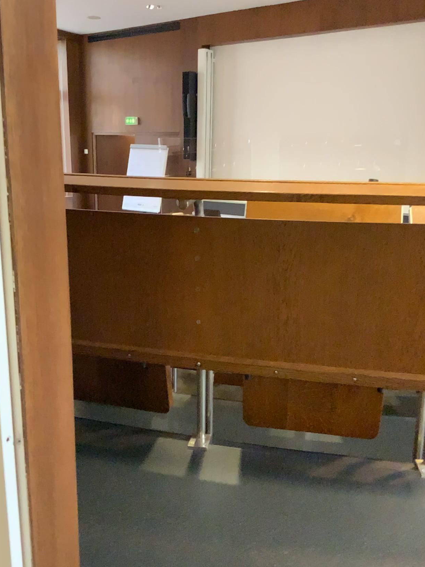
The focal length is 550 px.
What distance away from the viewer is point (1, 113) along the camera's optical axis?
22.0 inches

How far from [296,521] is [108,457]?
56 cm

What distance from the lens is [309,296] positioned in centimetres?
147

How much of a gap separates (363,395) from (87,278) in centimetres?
88

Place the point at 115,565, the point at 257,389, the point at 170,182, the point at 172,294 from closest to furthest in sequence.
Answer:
the point at 115,565 → the point at 170,182 → the point at 172,294 → the point at 257,389

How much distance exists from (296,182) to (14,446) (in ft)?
3.00

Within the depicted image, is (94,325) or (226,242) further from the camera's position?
(94,325)

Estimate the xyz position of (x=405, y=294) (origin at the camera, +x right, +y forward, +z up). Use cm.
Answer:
(50, 142, -3)

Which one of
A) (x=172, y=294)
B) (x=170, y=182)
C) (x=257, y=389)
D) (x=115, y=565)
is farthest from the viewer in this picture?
(x=257, y=389)

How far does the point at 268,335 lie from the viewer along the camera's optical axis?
1525 millimetres

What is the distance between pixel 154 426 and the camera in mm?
2147

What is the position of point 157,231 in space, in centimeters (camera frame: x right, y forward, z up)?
(-15, 151, 14)

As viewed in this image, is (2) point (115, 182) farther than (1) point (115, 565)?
Yes

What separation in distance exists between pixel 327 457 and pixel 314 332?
0.40 meters

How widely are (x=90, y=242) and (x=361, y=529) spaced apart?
1020 millimetres

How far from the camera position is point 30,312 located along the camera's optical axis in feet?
2.10

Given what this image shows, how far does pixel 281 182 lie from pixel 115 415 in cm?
114

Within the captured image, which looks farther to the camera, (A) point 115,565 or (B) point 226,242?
(B) point 226,242

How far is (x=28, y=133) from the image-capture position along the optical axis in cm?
60

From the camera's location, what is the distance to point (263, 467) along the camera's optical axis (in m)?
1.53

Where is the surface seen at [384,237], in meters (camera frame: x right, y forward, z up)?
(0.43, 1.37, 0.12)

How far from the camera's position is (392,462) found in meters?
1.60

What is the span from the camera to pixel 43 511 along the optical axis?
71 cm
